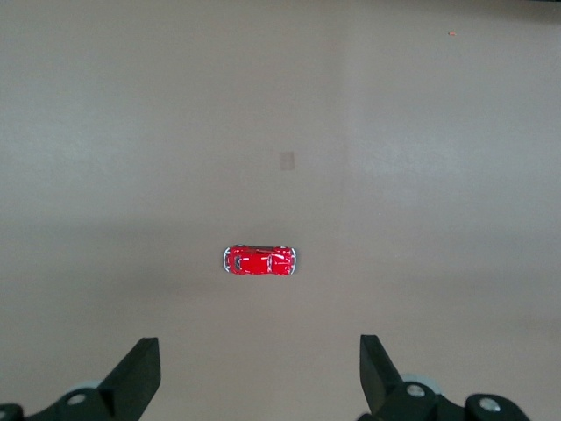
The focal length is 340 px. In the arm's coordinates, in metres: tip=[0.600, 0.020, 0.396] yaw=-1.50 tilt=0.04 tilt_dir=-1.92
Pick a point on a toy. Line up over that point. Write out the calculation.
Toy: at (259, 260)
Where the gripper would land: (269, 227)
Offset right in the image ≈ -0.015 m
Offset up in the image ≈ -0.048 m
Image right, in the arm's axes = (cos(yaw), sin(yaw)) = (cos(-1.50), sin(-1.50)) = (0.071, -0.997)
Image up, in the arm's axes = (-sin(yaw), cos(yaw)) = (0.997, 0.071)
Move = offset right · image right + offset up · image up = -0.015 · (0.071, -0.997) + (-0.048) · (0.997, 0.071) = (-0.049, 0.012) m
New position = tip + move = (0.600, 0.020) + (-0.049, 0.012) = (0.551, 0.032) m
Distance to move = √((-0.049)² + 0.012²) = 0.050 m
Already lined up (within 0.02 m)? 0.050 ≥ 0.02, so no
